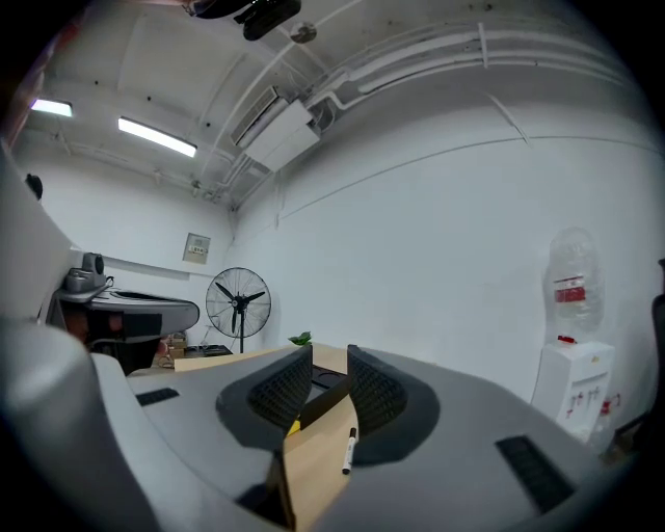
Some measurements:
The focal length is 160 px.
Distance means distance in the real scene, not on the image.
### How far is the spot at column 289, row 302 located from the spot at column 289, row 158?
1.72 m

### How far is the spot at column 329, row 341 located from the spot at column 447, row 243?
1.03 m

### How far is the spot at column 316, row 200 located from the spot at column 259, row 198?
1.51 m

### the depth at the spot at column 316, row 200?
1.54 m

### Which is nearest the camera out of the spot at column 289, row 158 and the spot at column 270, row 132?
the spot at column 270, row 132

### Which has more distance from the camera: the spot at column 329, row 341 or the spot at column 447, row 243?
the spot at column 329, row 341

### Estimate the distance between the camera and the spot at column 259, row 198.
2.45 m

